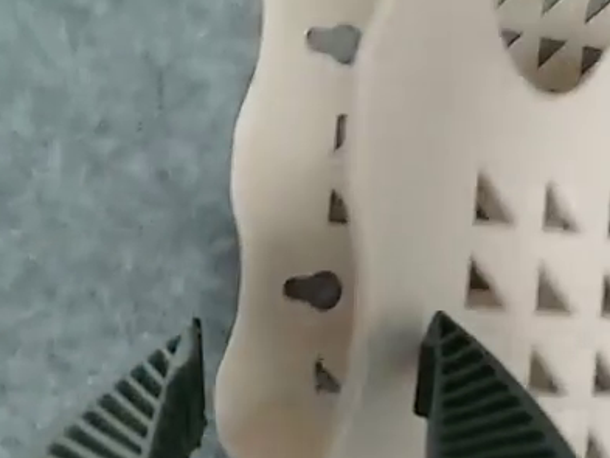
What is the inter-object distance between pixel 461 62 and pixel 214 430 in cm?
11.4

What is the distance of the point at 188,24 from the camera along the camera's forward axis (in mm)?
179

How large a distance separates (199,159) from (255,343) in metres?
0.05

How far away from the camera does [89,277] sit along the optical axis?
7.02 inches

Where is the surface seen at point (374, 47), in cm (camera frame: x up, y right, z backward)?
(3.6, 1.4, -14.3)

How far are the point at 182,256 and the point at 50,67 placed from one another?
0.188ft

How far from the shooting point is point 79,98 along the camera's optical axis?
174 mm

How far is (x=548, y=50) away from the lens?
21.5cm

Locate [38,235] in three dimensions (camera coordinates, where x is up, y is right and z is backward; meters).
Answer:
(-0.002, -0.067, -0.175)

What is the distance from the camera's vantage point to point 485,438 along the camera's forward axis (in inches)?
3.92

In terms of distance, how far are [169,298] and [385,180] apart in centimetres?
7.1

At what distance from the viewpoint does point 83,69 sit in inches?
6.84

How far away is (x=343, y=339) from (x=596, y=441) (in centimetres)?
6.7

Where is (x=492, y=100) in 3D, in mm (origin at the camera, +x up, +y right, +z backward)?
(28, 41, -157)

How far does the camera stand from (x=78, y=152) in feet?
0.58

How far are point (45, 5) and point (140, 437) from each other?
11.7 cm

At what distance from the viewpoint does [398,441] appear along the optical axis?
0.494 ft

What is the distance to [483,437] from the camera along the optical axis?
0.328 feet
